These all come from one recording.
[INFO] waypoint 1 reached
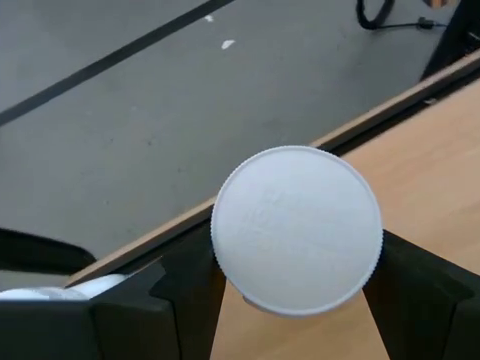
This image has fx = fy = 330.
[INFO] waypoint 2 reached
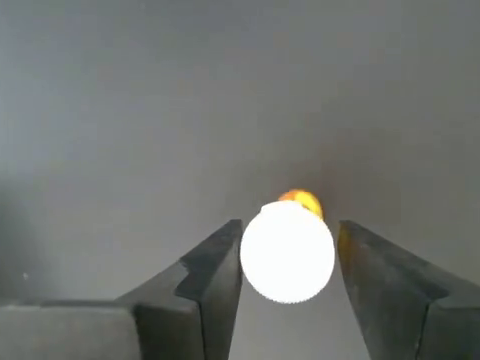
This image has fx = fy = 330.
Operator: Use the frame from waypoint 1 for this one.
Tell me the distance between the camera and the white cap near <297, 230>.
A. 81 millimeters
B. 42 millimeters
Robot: A. 81 millimeters
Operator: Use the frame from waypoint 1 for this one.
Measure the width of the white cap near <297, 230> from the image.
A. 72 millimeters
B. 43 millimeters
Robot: B. 43 millimeters
